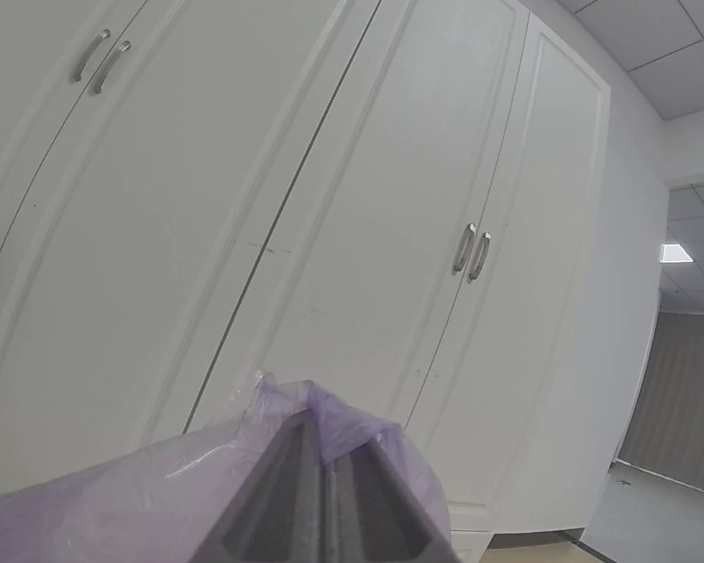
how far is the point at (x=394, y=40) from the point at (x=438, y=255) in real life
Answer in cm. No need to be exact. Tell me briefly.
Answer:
About 46cm apart.
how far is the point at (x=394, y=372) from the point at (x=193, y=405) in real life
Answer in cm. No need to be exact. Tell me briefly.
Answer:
About 37cm apart.
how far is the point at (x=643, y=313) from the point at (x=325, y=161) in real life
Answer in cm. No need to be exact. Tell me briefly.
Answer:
About 243cm apart.
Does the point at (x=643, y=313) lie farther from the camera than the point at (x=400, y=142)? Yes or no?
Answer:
yes
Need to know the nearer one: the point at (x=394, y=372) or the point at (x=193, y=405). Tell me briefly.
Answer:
Looks like the point at (x=193, y=405).
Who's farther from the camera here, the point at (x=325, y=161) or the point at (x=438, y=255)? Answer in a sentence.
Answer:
The point at (x=438, y=255) is farther.
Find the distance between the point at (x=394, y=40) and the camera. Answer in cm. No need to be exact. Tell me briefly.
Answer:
Estimated at 68cm.
